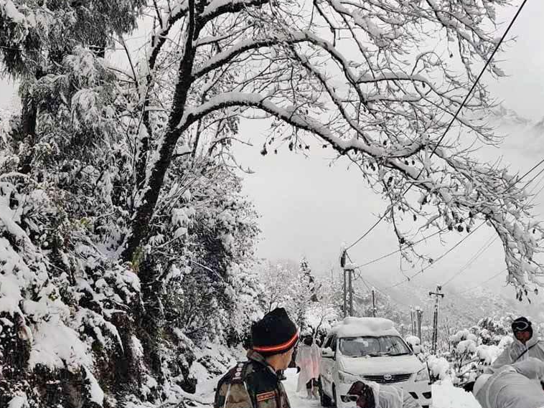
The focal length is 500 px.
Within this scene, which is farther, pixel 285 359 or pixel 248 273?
pixel 248 273

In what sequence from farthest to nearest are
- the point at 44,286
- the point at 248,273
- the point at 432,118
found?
the point at 248,273
the point at 432,118
the point at 44,286

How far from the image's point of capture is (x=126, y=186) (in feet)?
37.2

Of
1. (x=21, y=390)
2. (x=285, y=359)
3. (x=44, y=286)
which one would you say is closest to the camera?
(x=285, y=359)

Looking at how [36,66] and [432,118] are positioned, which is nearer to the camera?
[432,118]

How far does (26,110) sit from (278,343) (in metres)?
10.4

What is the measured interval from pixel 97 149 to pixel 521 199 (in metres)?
8.73

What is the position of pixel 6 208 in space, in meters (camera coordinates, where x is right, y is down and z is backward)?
(-3.25, 0.07, -6.40)

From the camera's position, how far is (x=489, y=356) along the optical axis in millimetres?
19453

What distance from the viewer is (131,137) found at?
11971 millimetres

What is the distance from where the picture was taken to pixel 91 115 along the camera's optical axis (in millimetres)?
10623

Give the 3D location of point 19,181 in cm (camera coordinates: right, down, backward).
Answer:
(-344, -29, -713)

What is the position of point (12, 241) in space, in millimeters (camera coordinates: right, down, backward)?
(-3209, 482, -6431)

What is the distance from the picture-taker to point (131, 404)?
8.06 meters

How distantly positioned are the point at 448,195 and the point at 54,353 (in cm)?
529

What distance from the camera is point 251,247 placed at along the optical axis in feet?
72.6

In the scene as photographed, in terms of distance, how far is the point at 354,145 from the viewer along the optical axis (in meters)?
7.54

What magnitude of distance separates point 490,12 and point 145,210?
6.37 m

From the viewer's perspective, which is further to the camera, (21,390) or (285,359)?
(21,390)

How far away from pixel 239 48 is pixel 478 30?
137 inches

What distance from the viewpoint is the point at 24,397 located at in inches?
203

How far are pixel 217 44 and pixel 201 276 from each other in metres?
9.81

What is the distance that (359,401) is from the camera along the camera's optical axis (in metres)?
5.91
